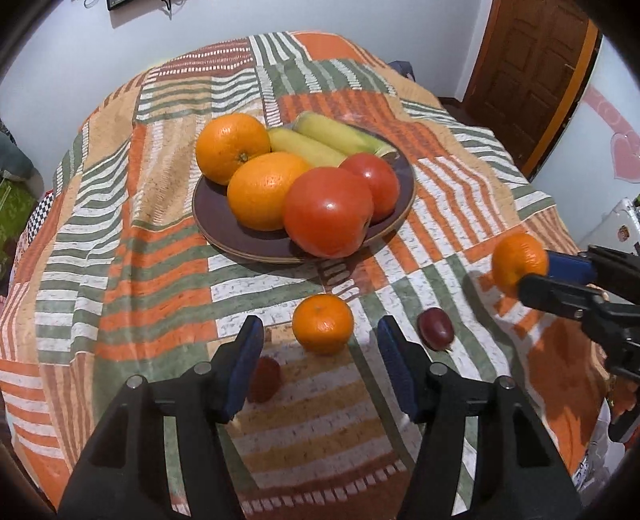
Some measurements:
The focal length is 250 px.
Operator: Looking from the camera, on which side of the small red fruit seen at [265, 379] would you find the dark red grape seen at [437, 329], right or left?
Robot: Right.
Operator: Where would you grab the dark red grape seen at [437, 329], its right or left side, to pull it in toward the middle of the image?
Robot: Left.
